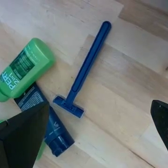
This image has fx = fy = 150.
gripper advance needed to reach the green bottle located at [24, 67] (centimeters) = 7.5
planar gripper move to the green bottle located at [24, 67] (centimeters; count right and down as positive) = [-8.5, -1.1]
